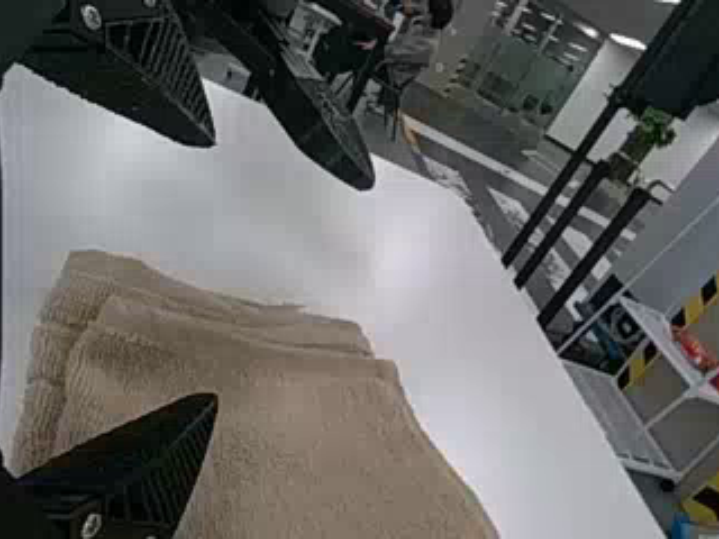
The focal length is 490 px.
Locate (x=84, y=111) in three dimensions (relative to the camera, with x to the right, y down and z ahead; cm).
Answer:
(-26.0, -15.1, 48.9)

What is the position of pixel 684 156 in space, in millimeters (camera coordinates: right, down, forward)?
(5815, -2038, 8134)

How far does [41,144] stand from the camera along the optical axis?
41.5 centimetres

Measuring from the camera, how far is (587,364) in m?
2.358

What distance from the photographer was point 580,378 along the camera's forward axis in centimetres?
208.9

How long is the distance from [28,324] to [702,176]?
262.8 centimetres

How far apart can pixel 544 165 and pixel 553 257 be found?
10.751ft

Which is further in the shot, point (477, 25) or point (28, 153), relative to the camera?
point (477, 25)

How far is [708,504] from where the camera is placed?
169.7 centimetres

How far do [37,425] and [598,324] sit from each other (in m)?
2.683

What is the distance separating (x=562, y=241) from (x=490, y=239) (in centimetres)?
117.4

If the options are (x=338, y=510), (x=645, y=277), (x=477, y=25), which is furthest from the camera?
(x=477, y=25)

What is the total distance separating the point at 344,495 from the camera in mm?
246

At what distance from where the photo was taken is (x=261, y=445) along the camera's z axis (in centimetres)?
24.8

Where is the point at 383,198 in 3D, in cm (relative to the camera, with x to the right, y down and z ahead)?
(3.3, -9.4, 65.1)

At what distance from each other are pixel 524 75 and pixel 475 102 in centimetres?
69.1

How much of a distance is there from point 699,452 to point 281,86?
2153 mm

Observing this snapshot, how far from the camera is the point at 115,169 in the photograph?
0.433 metres

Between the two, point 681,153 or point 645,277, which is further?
point 681,153

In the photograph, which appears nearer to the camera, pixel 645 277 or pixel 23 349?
pixel 23 349

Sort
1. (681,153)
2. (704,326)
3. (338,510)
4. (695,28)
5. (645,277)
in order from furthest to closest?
(681,153) > (645,277) > (704,326) > (695,28) > (338,510)

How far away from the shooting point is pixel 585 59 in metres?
5.810

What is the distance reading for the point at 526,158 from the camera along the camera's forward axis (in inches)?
247.61
